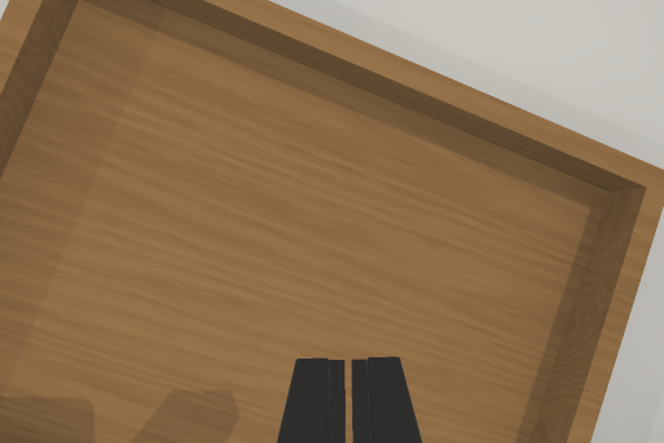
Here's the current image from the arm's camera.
jaw alignment to the point at (226,27)	left by 3.3 cm / up by 4.5 cm
Hand cam up/down from the tool axis for the point at (597,396)	down
the tray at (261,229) range from camera	15.6 cm
TCP lateral offset to the tray	left by 2.4 cm
